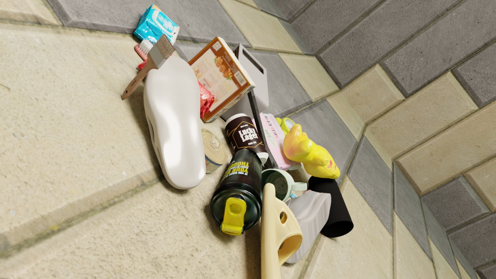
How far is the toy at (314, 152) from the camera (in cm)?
100.6
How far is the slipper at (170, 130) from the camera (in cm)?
68.1
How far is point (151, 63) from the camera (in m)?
0.633
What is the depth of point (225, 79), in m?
0.821
